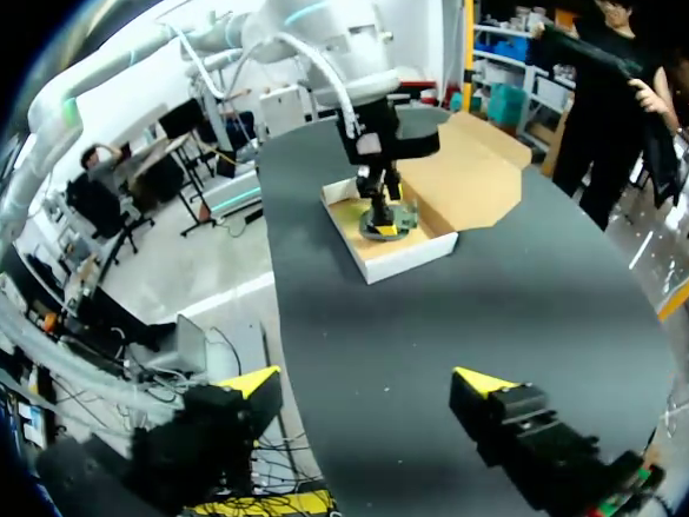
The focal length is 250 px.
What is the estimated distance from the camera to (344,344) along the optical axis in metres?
0.290

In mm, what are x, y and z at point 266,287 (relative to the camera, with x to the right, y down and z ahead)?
(-431, 158, 1314)

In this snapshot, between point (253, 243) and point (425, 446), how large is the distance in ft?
5.158

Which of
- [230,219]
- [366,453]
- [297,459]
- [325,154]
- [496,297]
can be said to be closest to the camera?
[366,453]

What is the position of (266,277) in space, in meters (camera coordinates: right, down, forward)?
(-0.446, 0.103, 1.366)

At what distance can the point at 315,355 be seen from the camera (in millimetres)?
286

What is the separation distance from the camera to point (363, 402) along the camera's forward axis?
24.1 cm

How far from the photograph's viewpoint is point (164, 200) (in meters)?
2.387

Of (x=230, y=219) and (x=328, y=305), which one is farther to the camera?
(x=230, y=219)

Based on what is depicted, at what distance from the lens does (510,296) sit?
0.292 meters

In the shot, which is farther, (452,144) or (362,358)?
(452,144)

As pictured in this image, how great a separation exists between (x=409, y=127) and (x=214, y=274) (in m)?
1.388

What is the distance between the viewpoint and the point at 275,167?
616mm

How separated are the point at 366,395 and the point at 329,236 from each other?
0.258 m

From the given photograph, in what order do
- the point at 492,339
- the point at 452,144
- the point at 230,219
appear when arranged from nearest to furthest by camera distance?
1. the point at 492,339
2. the point at 452,144
3. the point at 230,219

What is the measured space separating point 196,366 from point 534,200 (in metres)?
1.323

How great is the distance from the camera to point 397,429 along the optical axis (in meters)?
0.215

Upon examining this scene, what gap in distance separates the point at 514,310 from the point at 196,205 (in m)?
2.575

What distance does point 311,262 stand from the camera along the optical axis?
1.252 feet

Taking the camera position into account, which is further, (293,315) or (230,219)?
(230,219)

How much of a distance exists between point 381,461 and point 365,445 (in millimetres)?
25

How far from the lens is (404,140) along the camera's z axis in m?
0.255

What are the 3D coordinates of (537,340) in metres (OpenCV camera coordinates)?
(0.257, 0.106, 0.241)
